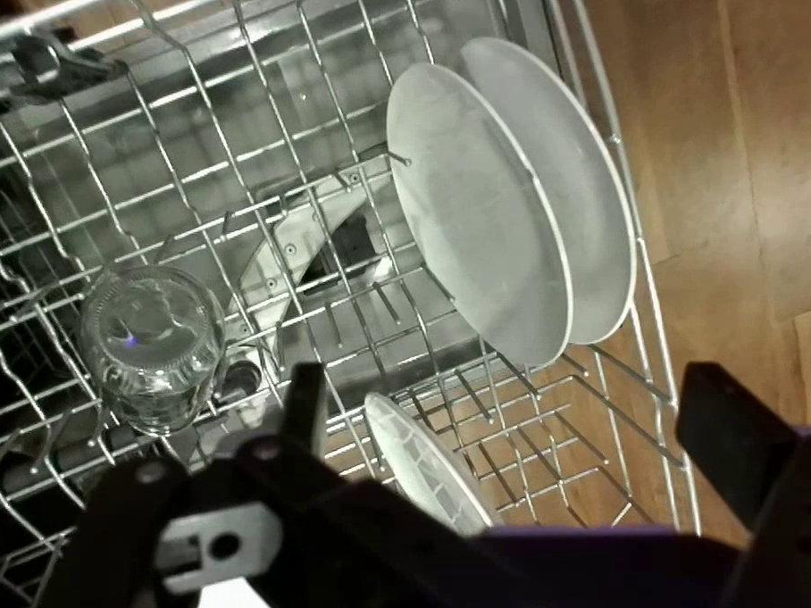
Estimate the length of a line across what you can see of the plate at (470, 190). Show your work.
Actual span ≈ 19.4 cm
Edge pixels: (408, 68), (550, 362)
Apparent span = sqrt((550 - 408)^2 + (362 - 68)^2) = 326 px
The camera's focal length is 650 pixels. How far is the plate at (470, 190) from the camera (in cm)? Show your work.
Depth = focal length * actual span / apparent span = 650 * 19.4 / 326 = 38.7 cm
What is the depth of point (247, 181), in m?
0.487
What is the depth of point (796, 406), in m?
1.310
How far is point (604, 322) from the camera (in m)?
0.368
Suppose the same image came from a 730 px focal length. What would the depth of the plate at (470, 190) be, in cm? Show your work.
Depth = focal length * actual span / apparent span = 730 * 19.4 / 326 = 43.4 cm
